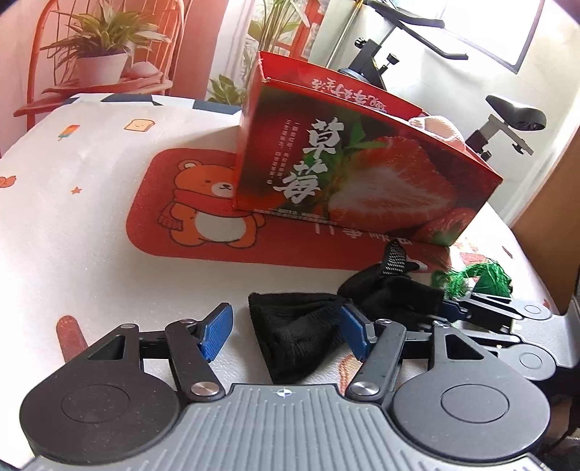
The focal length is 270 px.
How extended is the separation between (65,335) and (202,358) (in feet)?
0.447

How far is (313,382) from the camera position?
163 millimetres

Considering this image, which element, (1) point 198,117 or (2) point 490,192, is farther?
(1) point 198,117

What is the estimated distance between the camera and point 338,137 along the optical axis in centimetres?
21.3

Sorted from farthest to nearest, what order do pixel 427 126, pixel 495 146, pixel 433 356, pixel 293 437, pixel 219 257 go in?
pixel 495 146 > pixel 427 126 > pixel 219 257 > pixel 433 356 > pixel 293 437

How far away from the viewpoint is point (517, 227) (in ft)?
1.641

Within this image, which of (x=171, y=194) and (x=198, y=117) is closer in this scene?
(x=171, y=194)

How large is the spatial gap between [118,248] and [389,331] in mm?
202

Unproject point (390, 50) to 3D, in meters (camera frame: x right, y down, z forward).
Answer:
(0.547, -1.004, 1.056)

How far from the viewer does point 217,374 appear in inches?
6.04

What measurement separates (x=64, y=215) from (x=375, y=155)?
29.6 cm

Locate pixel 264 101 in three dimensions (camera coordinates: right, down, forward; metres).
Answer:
(-0.015, -0.109, 0.186)

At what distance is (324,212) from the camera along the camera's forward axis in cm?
27.5

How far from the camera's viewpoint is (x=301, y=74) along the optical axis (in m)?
0.358

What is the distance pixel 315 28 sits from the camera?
74.9 centimetres

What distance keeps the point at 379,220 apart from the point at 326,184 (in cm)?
8.3

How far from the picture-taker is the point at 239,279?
0.687 feet

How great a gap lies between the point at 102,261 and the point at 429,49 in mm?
1470

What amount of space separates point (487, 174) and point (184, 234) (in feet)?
1.096

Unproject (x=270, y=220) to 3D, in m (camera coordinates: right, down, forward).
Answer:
(-0.014, -0.025, 0.269)

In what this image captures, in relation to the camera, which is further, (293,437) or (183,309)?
(183,309)

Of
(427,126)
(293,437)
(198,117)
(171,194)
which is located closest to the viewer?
(293,437)

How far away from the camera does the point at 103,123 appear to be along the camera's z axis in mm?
315
